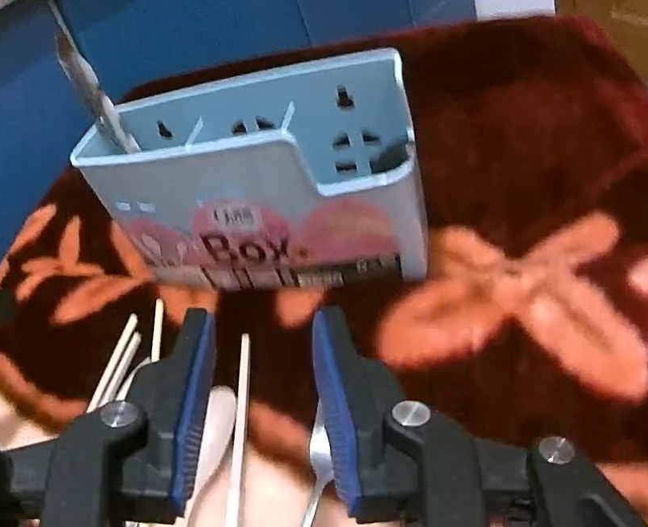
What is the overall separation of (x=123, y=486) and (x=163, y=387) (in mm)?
26

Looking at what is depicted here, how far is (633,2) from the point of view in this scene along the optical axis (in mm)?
1069

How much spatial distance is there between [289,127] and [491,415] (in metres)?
0.191

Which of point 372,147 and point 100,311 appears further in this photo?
point 100,311

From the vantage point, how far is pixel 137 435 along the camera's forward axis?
0.077m

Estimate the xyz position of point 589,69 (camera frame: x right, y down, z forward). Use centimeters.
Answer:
(22.5, -14.9, 34.0)

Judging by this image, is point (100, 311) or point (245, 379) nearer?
point (245, 379)

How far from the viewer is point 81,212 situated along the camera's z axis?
41.2 centimetres

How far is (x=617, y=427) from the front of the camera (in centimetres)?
18.1

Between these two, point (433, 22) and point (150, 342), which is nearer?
point (150, 342)

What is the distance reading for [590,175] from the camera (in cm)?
28.2

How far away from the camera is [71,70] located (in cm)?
26.3

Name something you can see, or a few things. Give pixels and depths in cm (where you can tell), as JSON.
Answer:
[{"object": "light blue utensil holder", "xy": [267, 195], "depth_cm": 24.2}, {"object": "pale spoon", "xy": [211, 443]}, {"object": "red floral cloth", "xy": [620, 202], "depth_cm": 26.7}]

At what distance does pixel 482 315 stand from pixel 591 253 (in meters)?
0.082

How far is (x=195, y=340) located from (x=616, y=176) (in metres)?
0.281

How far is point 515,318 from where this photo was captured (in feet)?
0.775

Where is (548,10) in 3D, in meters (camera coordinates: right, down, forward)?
(0.743, -0.762, 1.297)

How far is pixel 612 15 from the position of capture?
1.147 m
